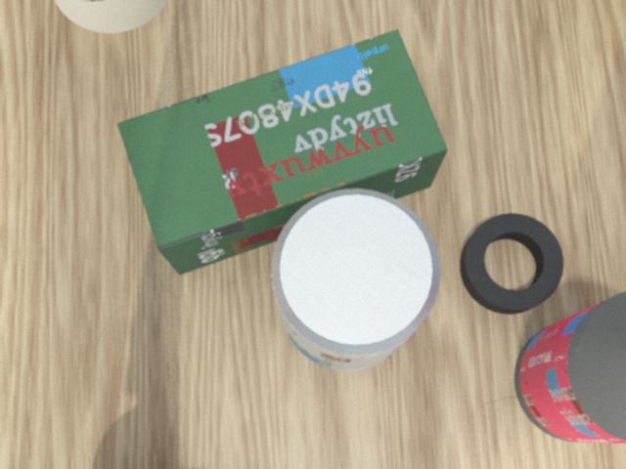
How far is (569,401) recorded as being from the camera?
1.270ft

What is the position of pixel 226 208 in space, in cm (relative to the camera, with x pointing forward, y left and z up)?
(43.1, 4.2, 1.3)

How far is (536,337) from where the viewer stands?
0.465 m

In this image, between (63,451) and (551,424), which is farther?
(63,451)

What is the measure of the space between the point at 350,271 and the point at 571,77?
0.221 meters

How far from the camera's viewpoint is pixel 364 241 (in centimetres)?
38.6

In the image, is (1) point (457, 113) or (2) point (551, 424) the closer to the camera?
(2) point (551, 424)

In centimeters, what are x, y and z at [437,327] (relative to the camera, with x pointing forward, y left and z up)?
(48.8, -6.9, -5.2)

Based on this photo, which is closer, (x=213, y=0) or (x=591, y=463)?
(x=591, y=463)

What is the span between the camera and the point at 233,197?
1.419ft

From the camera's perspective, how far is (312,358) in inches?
18.06

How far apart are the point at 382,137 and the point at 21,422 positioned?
0.809 ft

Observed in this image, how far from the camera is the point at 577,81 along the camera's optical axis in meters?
0.520

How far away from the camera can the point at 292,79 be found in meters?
0.446

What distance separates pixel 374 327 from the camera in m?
0.378

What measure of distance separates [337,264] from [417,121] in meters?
0.099

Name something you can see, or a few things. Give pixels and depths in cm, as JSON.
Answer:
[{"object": "can", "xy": [354, 277], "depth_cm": 38.3}]

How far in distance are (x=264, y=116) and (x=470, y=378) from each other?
181mm
